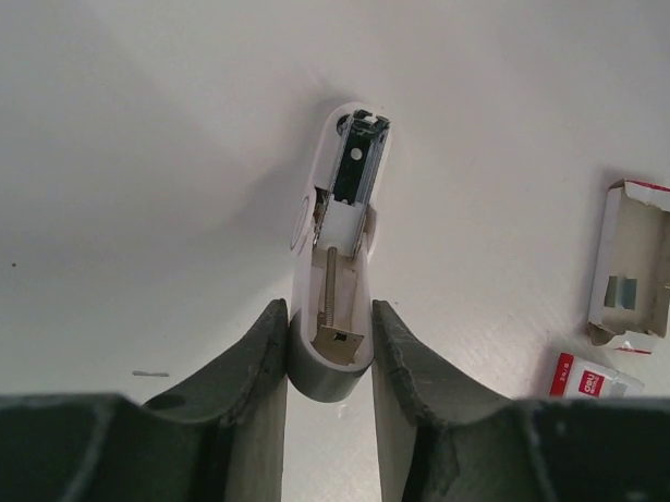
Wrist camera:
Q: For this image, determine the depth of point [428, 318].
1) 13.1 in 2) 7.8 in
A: 2
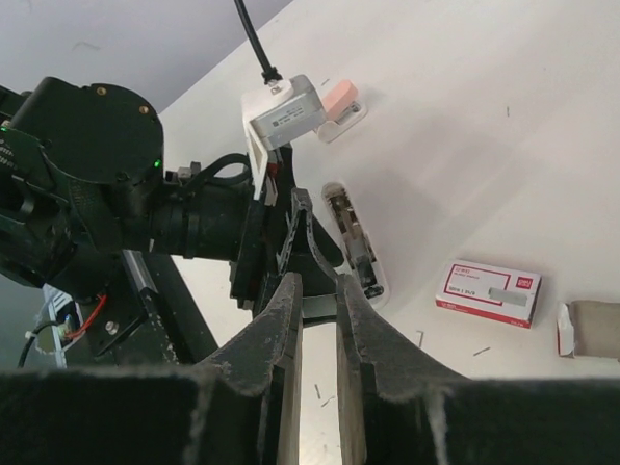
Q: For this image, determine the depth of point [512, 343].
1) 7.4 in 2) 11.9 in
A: 2
